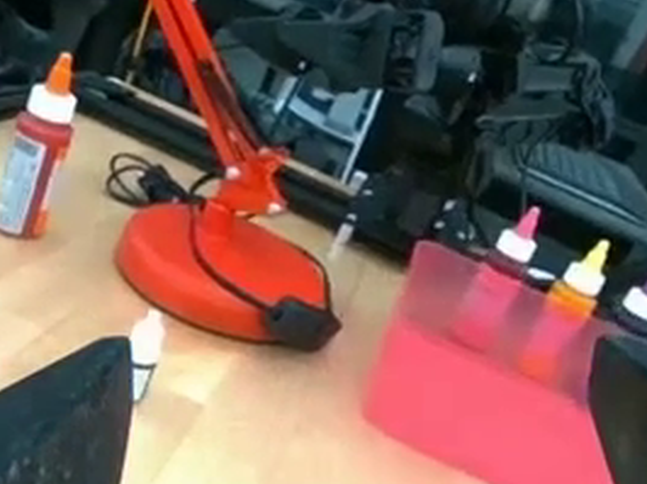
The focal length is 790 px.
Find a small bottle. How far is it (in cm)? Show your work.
Location: (40, 144)
Edges: (14, 233), (66, 53)
Size in the image = √((66 − 14)² + (233 − 53)²) = 187 px
True size ≈ 11.8 cm
Depth = focal length × true size ÷ size in the image = 790 × 11.8 ÷ 187 = 49.9 cm
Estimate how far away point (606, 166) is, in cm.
121.5
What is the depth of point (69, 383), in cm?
8.9
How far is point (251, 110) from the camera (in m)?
0.54
